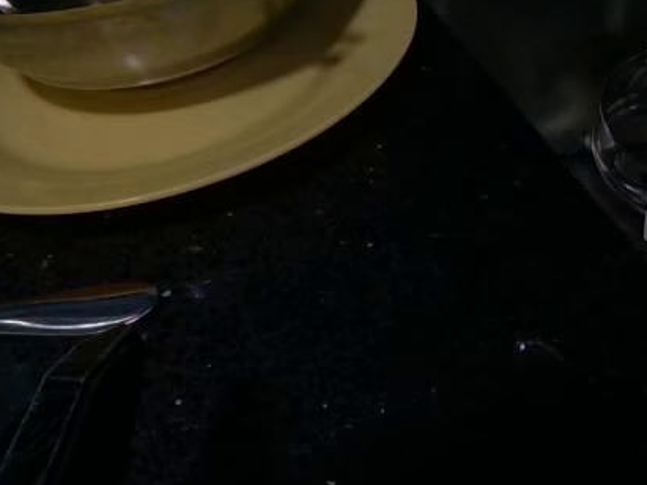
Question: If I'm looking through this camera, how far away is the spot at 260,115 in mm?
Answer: around 230 mm

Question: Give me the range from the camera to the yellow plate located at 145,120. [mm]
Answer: around 240 mm

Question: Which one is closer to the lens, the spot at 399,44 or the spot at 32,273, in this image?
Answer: the spot at 32,273

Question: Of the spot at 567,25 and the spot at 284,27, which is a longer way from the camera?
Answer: the spot at 567,25

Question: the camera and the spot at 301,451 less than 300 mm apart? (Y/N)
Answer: Y

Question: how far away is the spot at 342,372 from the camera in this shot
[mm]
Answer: around 158 mm

